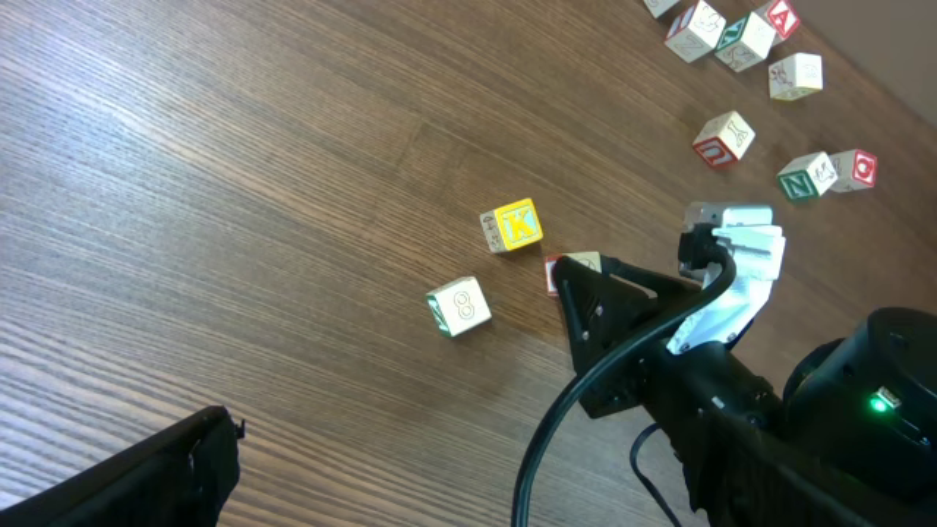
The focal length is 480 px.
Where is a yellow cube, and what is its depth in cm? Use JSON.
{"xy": [513, 229], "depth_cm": 32.2}
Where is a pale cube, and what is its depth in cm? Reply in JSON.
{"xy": [457, 302], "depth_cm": 30.6}
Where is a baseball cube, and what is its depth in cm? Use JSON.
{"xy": [723, 139], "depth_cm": 38.1}
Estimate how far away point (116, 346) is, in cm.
27.4
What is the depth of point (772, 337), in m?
0.428
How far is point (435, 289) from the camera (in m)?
0.334
